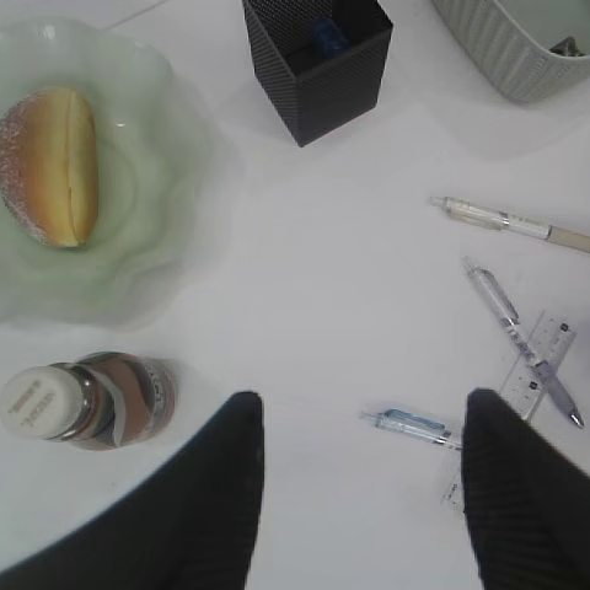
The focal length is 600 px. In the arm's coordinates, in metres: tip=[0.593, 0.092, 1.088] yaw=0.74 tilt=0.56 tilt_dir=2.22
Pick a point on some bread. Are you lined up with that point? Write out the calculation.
Bread: pixel (44, 144)
Where the gripper would land: (329, 404)
Error right in the picture ≈ -0.191 m
Error up in the picture ≈ 0.166 m
Picture right, in the arm's axes = (cos(yaw), sin(yaw)) = (cos(0.74), sin(0.74)) = (0.738, 0.674)
Picture up, in the arm's axes = (-sin(yaw), cos(yaw)) = (-0.674, 0.738)
Move = error right * picture right + error up * picture up = -0.191 * (0.738, 0.674) + 0.166 * (-0.674, 0.738) = (-0.253, -0.006) m
New position = tip + move = (0.593, 0.092) + (-0.253, -0.006) = (0.340, 0.086) m
Length of the move = sqrt((-0.253)^2 + (-0.006)^2) = 0.253 m
Lined up (within 0.02 m)? 0.253 >= 0.02, so no
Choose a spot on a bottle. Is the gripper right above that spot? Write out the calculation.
Bottle: pixel (107, 400)
Where the gripper would land: (329, 404)
Error right in the picture ≈ -0.117 m
Error up in the picture ≈ 0.004 m
Picture right, in the arm's axes = (cos(yaw), sin(yaw)) = (cos(0.74), sin(0.74)) = (0.738, 0.674)
Picture up, in the arm's axes = (-sin(yaw), cos(yaw)) = (-0.674, 0.738)
Move = error right * picture right + error up * picture up = -0.117 * (0.738, 0.674) + 0.004 * (-0.674, 0.738) = (-0.089, -0.076) m
New position = tip + move = (0.593, 0.092) + (-0.089, -0.076) = (0.504, 0.016) m
Length of the move = sqrt((-0.089)^2 + (-0.076)^2) = 0.117 m
Lined up (within 0.02 m)? 0.117 >= 0.02, so no
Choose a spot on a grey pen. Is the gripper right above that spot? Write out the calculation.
Grey pen: pixel (487, 283)
Where the gripper would land: (329, 404)
Error right in the picture ≈ 0.115 m
Error up in the picture ≈ 0.090 m
Picture right, in the arm's axes = (cos(yaw), sin(yaw)) = (cos(0.74), sin(0.74)) = (0.738, 0.674)
Picture up, in the arm's axes = (-sin(yaw), cos(yaw)) = (-0.674, 0.738)
Move = error right * picture right + error up * picture up = 0.115 * (0.738, 0.674) + 0.090 * (-0.674, 0.738) = (0.024, 0.144) m
New position = tip + move = (0.593, 0.092) + (0.024, 0.144) = (0.617, 0.236) m
Length of the move = sqrt(0.024^2 + 0.144^2) = 0.146 m
Lined up (within 0.02 m)? 0.146 >= 0.02, so no
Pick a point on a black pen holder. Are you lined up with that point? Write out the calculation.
Black pen holder: pixel (317, 91)
Where the gripper would land: (329, 404)
Error right in the picture ≈ -0.014 m
Error up in the picture ≈ 0.201 m
Picture right, in the arm's axes = (cos(yaw), sin(yaw)) = (cos(0.74), sin(0.74)) = (0.738, 0.674)
Picture up, in the arm's axes = (-sin(yaw), cos(yaw)) = (-0.674, 0.738)
Move = error right * picture right + error up * picture up = -0.014 * (0.738, 0.674) + 0.201 * (-0.674, 0.738) = (-0.146, 0.139) m
New position = tip + move = (0.593, 0.092) + (-0.146, 0.139) = (0.447, 0.231) m
Length of the move = sqrt((-0.146)^2 + 0.139^2) = 0.202 m
Lined up (within 0.02 m)? 0.202 >= 0.02, so no
